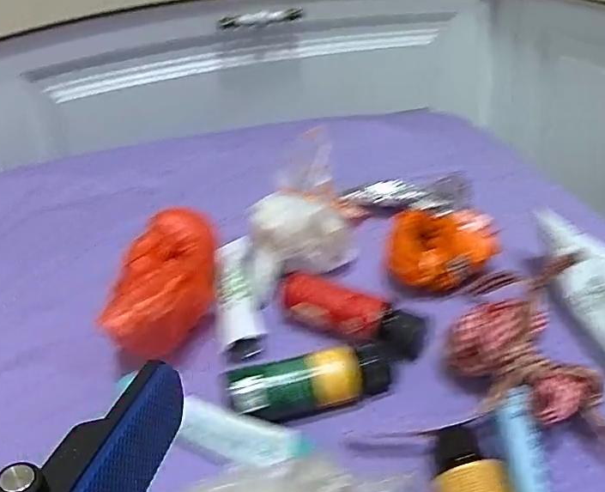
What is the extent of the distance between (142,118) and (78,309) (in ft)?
1.575

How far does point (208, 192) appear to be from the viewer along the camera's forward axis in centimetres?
38.6

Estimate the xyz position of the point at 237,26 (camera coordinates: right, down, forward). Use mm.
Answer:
(-95, -290, 661)

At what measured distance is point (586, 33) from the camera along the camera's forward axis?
0.627m

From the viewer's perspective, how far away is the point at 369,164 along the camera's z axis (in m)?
0.404

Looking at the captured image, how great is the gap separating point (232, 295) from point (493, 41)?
76.9 cm

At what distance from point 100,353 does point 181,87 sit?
0.528 metres

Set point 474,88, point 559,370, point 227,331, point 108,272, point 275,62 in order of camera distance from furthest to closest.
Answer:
1. point 474,88
2. point 275,62
3. point 108,272
4. point 227,331
5. point 559,370

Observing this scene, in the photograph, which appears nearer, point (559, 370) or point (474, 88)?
point (559, 370)

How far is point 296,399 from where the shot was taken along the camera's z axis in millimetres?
199

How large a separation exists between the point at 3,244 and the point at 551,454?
369mm

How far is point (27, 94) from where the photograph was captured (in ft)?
2.048

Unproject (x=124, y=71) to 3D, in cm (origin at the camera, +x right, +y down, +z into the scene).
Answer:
(-24.8, -22.9, 66.2)

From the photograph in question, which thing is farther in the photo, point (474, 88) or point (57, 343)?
point (474, 88)

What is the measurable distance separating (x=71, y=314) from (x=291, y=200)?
5.49 inches

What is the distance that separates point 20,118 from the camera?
0.636 meters

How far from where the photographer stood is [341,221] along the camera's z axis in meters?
0.277

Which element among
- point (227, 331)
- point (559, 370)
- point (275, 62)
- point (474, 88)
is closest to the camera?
point (559, 370)

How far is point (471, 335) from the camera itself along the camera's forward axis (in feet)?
0.641

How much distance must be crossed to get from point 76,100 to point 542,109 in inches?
27.73

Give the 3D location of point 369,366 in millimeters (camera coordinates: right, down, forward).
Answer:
(26, 48, 206)

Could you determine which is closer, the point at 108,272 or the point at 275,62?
the point at 108,272

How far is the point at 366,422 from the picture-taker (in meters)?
0.202
